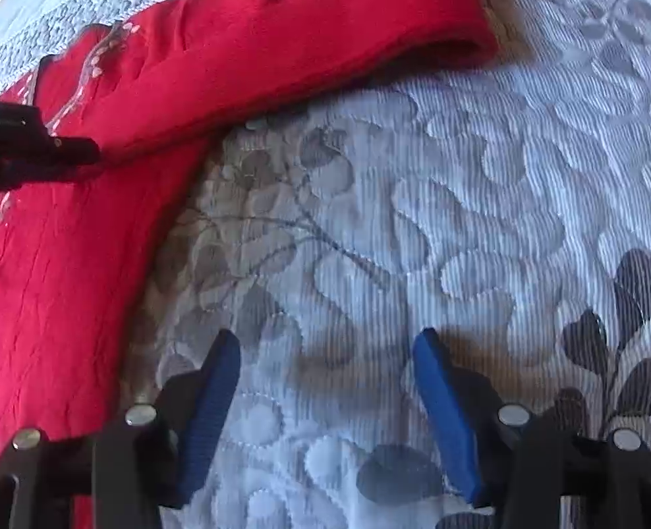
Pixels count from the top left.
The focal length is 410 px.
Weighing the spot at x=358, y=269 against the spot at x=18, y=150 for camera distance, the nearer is the spot at x=358, y=269.
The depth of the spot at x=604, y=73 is 5 in.
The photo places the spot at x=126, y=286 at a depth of 7 in.
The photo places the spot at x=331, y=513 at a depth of 5 in.
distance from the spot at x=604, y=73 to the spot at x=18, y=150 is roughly 12 in
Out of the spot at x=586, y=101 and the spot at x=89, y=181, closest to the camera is the spot at x=586, y=101.
